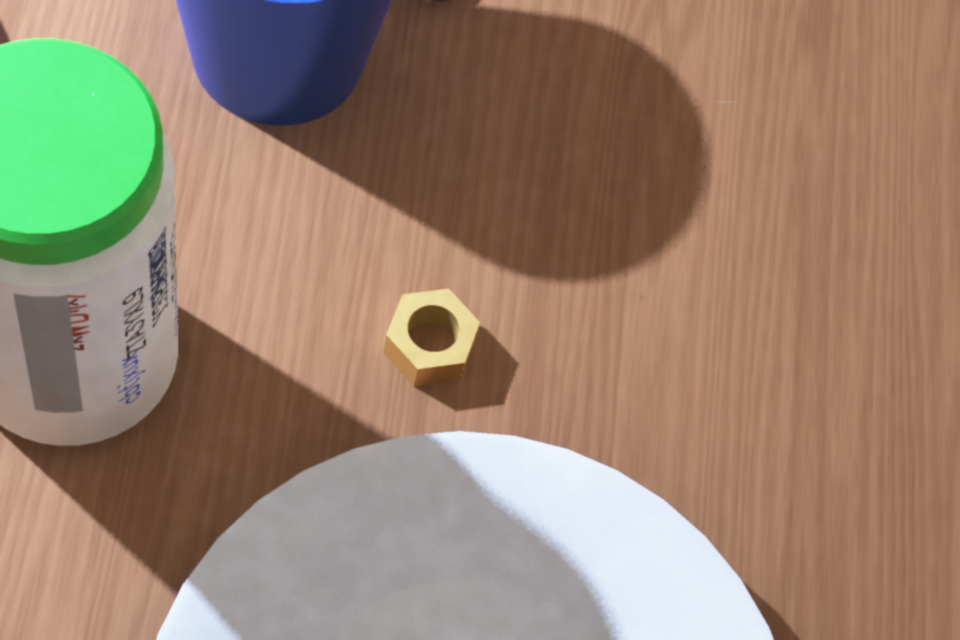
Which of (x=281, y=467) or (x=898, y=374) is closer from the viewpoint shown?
(x=281, y=467)

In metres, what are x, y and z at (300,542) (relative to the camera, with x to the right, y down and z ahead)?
(-0.052, 0.065, 0.580)

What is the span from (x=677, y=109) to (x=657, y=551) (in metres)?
0.167

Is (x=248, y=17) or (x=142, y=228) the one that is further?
(x=248, y=17)

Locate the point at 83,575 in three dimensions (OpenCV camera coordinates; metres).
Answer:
(-0.116, 0.075, 0.583)

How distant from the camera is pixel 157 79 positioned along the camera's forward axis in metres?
0.660

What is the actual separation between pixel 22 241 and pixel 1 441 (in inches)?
5.15

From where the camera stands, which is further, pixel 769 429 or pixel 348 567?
pixel 769 429

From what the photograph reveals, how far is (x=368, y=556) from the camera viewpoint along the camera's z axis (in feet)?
1.927

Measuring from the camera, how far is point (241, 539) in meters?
0.573

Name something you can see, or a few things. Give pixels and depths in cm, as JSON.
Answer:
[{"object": "nut", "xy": [440, 315], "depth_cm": 62.7}]

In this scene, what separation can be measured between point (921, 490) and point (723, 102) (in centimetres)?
15.0

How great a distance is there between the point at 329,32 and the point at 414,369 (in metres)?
0.105

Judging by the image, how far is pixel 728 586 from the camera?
585 mm

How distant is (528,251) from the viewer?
64.9 cm

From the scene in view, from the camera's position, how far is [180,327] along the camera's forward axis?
0.622 metres

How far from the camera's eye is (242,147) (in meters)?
0.652

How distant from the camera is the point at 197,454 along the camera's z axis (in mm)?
604
